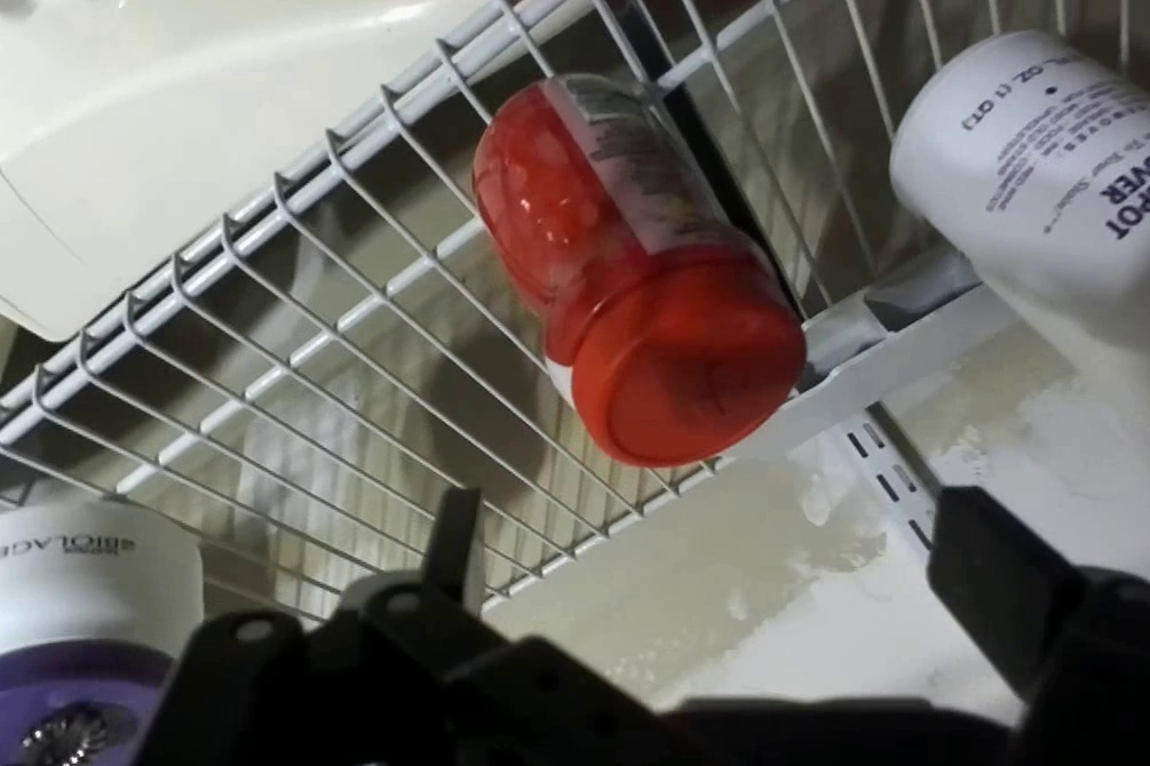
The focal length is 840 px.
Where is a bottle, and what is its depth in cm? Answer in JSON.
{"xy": [643, 280], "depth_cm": 21.4}
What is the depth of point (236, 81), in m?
0.460
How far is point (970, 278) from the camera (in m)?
0.407
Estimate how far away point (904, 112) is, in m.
0.347
